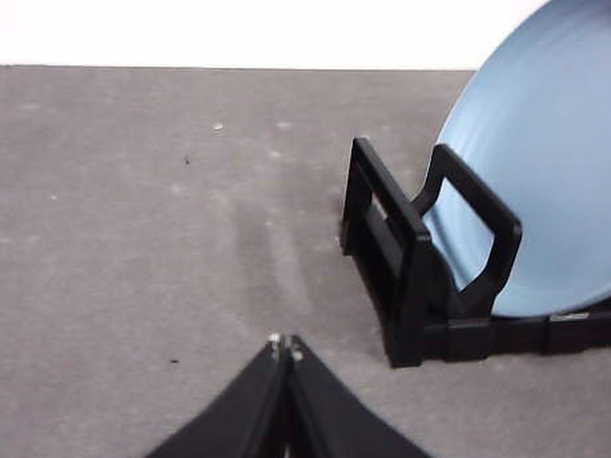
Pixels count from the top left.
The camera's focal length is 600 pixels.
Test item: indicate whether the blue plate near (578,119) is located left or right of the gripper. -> right
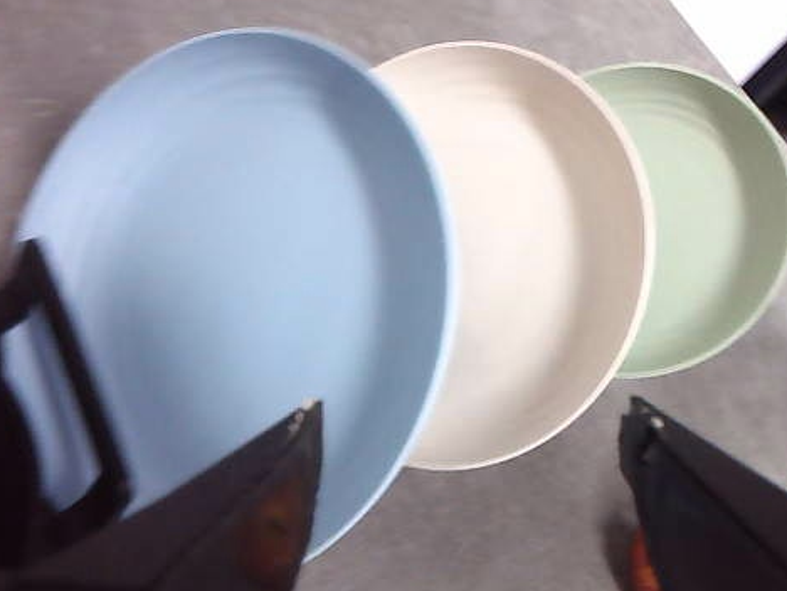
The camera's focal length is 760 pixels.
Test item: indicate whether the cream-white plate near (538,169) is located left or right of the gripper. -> right
